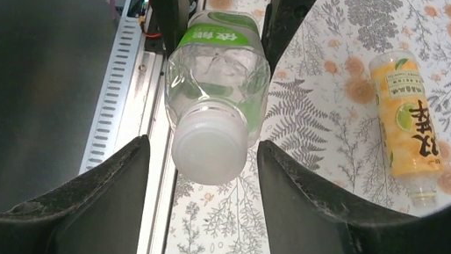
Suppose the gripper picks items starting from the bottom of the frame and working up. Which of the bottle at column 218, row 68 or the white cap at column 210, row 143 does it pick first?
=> the white cap
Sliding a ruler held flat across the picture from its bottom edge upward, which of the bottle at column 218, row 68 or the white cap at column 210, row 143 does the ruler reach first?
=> the white cap
